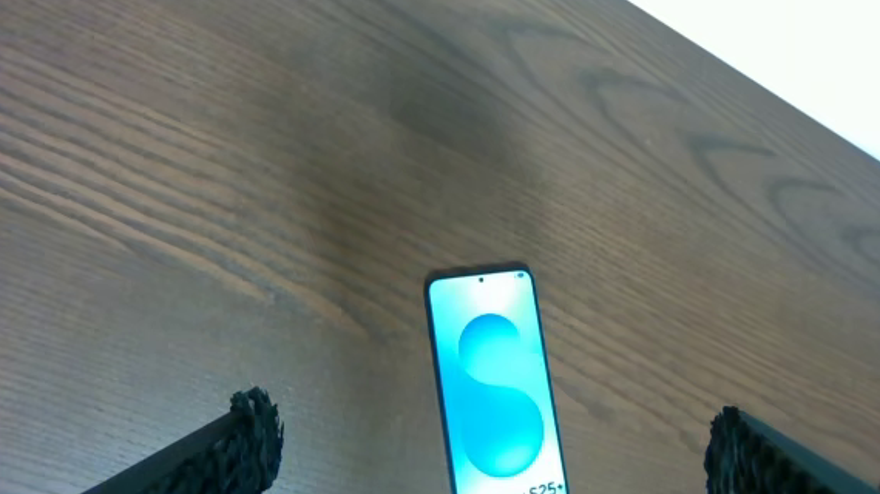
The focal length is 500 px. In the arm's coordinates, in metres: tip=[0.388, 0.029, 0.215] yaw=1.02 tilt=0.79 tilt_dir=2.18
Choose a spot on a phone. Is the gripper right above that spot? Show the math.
Phone: at (508, 477)
Spot straight below the gripper: (349, 403)
Gap right in the image ~ 0.098 m
Gap up in the image ~ -0.044 m
Image right, in the arm's axes = (cos(yaw), sin(yaw)) = (cos(1.02), sin(1.02)) = (0.523, 0.852)
Image up, in the arm's axes = (-sin(yaw), cos(yaw)) = (-0.852, 0.523)
Move = gap right * image right + gap up * image up = 0.098 * (0.523, 0.852) + (-0.044) * (-0.852, 0.523) = (0.089, 0.060) m
Goal = tip + move = (0.388, 0.029) + (0.089, 0.060) = (0.477, 0.089) m
Length of the move = sqrt(0.089**2 + 0.060**2) = 0.107 m
Lined up (within 0.02 m)? 0.107 >= 0.02, so no
